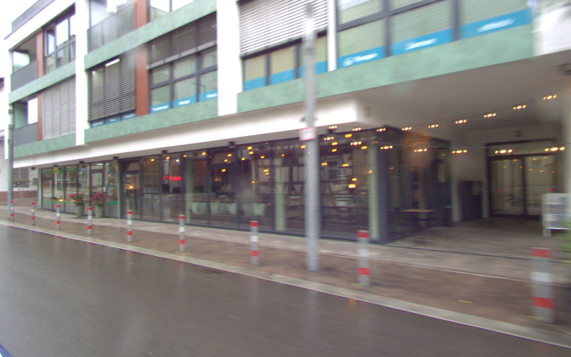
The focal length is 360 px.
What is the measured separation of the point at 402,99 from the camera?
8.13 m

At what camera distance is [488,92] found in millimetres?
7637

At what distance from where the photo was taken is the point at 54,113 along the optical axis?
16.0 meters

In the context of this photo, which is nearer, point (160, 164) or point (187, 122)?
point (187, 122)

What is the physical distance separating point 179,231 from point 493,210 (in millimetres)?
10951

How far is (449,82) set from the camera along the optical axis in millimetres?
6815

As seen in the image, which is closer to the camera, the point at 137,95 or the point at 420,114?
the point at 420,114

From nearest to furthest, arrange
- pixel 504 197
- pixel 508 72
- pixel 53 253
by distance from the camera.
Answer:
pixel 508 72
pixel 53 253
pixel 504 197

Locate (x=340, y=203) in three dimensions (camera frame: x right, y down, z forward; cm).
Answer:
(162, 71, 1075)

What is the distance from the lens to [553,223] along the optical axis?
11.0 m

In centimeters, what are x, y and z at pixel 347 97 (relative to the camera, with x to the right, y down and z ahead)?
(128, -161, 742)

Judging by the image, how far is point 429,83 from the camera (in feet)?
22.3

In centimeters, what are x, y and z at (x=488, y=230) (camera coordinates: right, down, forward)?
(559, 140, 998)

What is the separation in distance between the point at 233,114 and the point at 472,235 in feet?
22.1

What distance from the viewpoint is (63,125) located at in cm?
1531

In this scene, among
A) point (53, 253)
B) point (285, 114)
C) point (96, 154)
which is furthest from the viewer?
point (96, 154)

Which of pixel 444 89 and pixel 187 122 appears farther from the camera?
pixel 187 122

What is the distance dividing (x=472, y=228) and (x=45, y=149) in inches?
682

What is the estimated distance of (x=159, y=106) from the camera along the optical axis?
1136cm

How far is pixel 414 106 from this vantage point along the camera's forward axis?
9.00 meters

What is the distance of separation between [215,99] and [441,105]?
5.69 meters

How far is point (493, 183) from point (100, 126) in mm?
14455

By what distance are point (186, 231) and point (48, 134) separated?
999 centimetres
